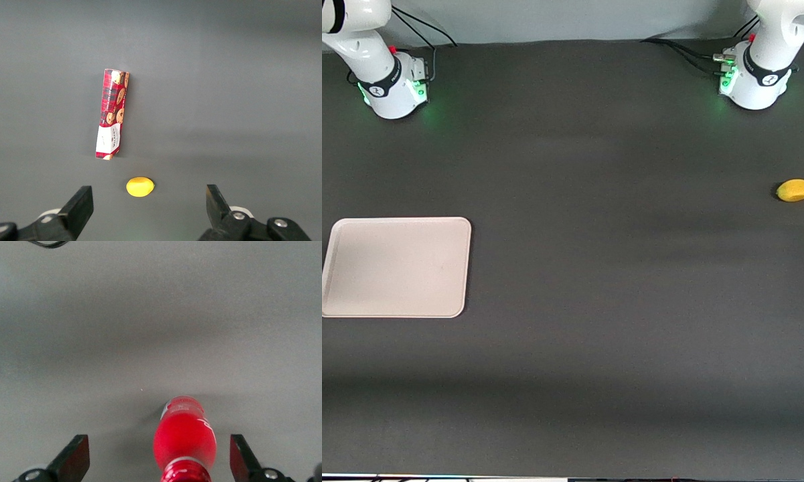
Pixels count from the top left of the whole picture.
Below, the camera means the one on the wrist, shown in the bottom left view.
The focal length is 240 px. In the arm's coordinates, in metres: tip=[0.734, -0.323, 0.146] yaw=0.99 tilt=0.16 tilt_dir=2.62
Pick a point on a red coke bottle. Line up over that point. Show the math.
Red coke bottle: at (185, 438)
Spot straight below the gripper: (161, 422)
Error right in the image ~ 0.019 m
Error up in the image ~ -0.005 m
Image right, in the arm's axes = (cos(yaw), sin(yaw)) = (cos(0.99), sin(0.99)) = (0.549, 0.836)
Image up, in the arm's axes = (-sin(yaw), cos(yaw)) = (-0.836, 0.549)
Move = error right * image right + error up * image up = 0.019 * (0.549, 0.836) + (-0.005) * (-0.836, 0.549) = (0.015, 0.013) m
Goal = tip + move = (0.734, -0.323) + (0.015, 0.013) = (0.749, -0.310) m
Length of the move = sqrt(0.015**2 + 0.013**2) = 0.01985 m
Already lined up (within 0.02 m)? 0.01985 < 0.02, so yes
